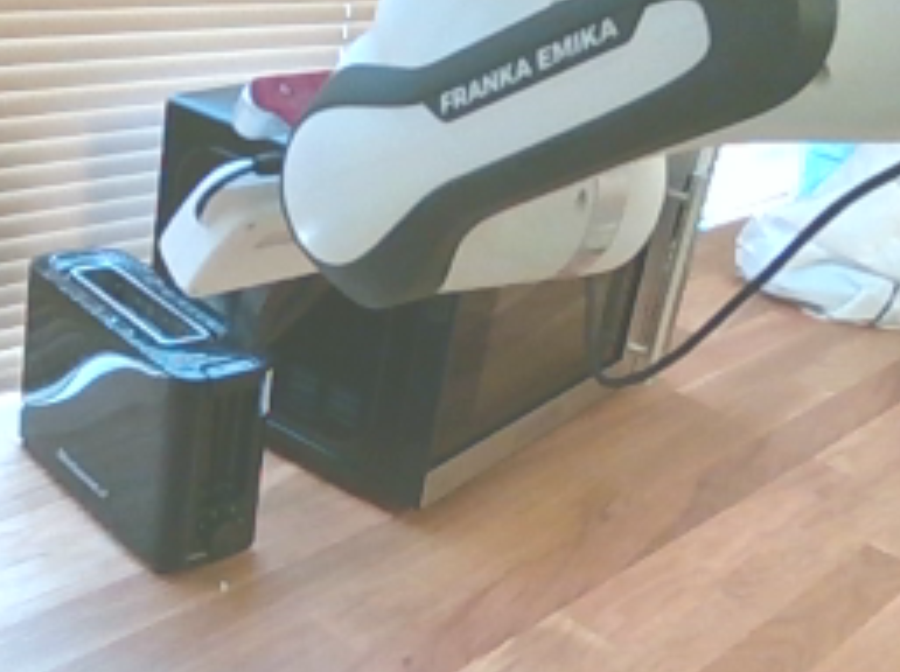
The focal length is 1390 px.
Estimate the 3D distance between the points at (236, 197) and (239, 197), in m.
0.002
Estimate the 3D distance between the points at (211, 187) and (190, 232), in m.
0.04
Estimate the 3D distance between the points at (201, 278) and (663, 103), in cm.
32.1
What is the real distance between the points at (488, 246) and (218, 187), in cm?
16.9
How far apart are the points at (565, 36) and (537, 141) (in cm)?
3.8
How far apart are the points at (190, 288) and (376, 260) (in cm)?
19.5
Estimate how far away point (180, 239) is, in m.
0.71
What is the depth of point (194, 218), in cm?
70.4
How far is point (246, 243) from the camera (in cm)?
71.0
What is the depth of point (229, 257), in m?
0.71
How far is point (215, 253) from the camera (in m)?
0.70
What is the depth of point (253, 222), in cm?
69.3
